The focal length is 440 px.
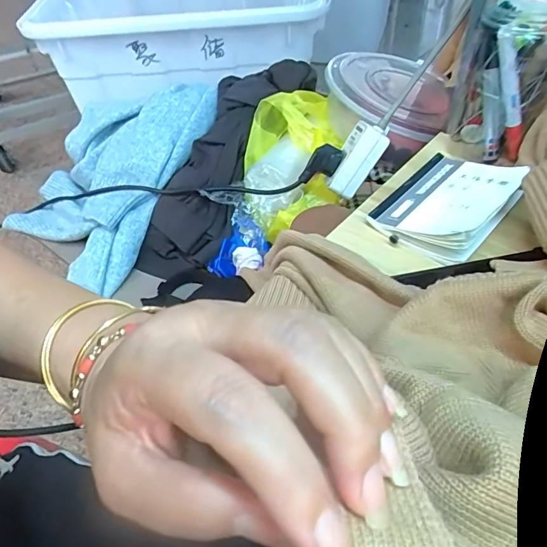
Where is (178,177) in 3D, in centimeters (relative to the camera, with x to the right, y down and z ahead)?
(-13.9, -14.1, 64.7)

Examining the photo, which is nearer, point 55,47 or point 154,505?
point 154,505

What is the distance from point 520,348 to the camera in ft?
0.979

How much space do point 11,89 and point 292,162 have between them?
201.5 centimetres

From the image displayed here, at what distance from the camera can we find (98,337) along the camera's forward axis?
0.194 metres

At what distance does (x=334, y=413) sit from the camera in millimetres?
112

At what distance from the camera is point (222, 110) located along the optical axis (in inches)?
26.43

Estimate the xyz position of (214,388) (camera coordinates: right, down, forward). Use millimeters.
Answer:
(-15, 30, 113)

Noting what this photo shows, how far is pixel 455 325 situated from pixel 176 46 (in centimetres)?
101.5

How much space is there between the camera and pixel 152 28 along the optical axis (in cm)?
102.0

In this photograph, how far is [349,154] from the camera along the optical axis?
0.530m

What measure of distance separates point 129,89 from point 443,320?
107.5 cm

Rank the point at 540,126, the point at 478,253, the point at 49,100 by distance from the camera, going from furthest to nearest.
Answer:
the point at 49,100
the point at 540,126
the point at 478,253

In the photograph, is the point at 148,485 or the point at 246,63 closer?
the point at 148,485

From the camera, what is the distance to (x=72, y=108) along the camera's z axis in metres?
1.840

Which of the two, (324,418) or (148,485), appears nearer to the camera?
(324,418)

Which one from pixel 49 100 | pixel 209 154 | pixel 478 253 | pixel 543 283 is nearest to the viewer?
pixel 543 283

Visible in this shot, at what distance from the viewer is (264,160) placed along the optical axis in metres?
0.599

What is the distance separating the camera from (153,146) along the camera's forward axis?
64.9 cm

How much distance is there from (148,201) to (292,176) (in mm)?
222

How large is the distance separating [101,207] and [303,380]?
59.8cm

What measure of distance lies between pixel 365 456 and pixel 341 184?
17.98 inches

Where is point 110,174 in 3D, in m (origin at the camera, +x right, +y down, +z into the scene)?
(-0.244, -0.149, 0.661)
